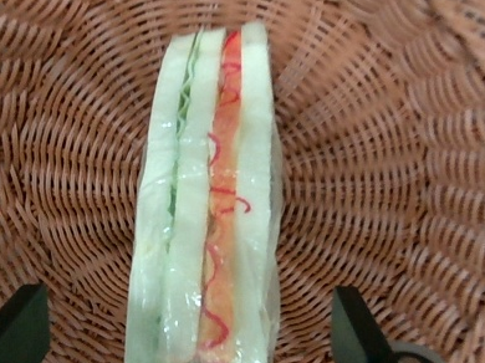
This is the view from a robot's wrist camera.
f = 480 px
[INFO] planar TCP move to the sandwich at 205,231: right by 0cm, up by 2cm
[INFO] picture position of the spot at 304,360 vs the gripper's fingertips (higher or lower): lower
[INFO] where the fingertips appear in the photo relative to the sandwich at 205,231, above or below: below
